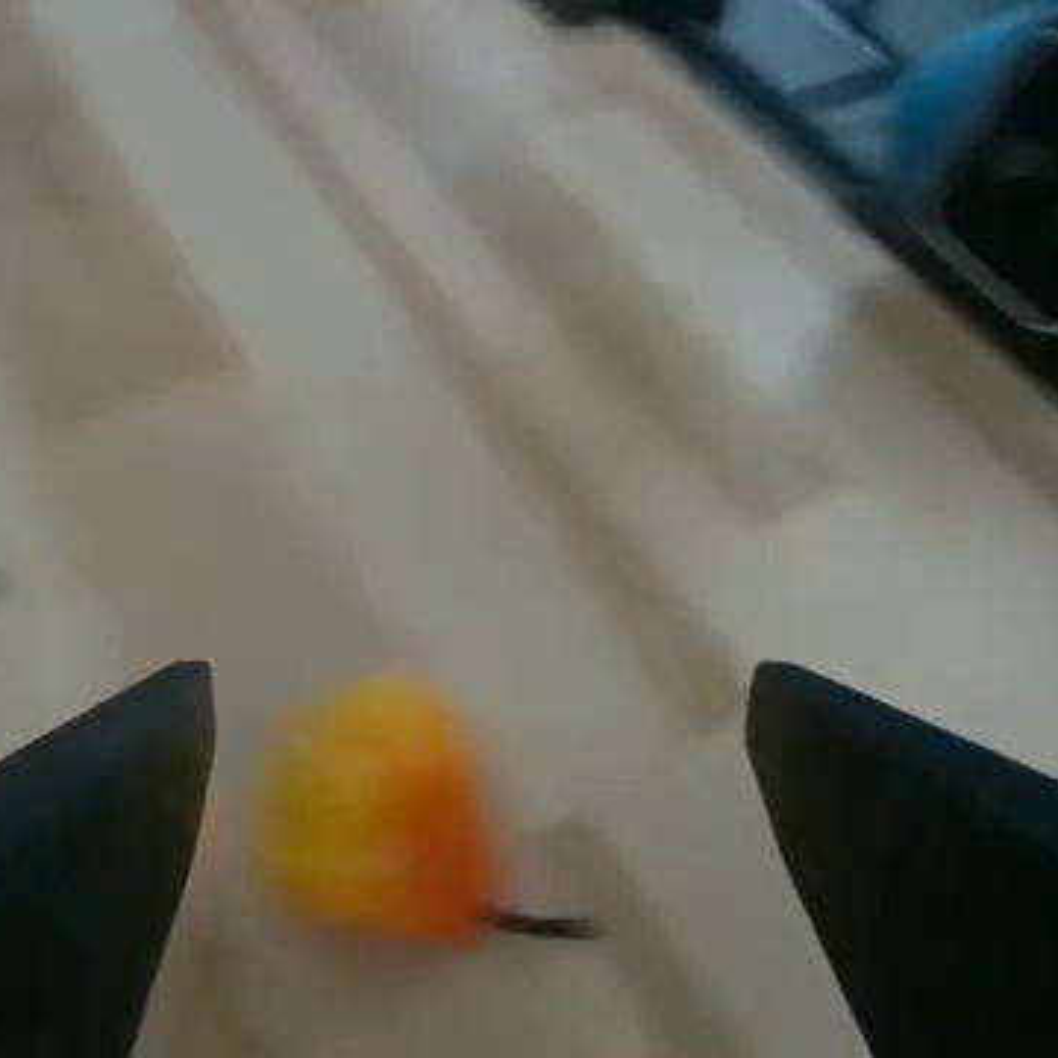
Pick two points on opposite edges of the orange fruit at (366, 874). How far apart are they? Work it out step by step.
Physical size ≈ 2.7 cm
Edges: (300, 916), (487, 799)
Size in the image = sqrt((487 - 300)^2 + (916 - 799)^2) = 221 px
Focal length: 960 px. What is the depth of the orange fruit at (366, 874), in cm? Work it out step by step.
Distance from the camera = focal length * physical size / size in the image = 960 * 2.7 / 221 = 11.7 cm
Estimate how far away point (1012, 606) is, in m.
0.162
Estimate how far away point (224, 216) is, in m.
0.201
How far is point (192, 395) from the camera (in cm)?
17.4
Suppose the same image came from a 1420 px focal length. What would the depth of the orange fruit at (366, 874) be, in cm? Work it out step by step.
Distance from the camera = focal length * physical size / size in the image = 1420 * 2.7 / 221 = 17.3 cm
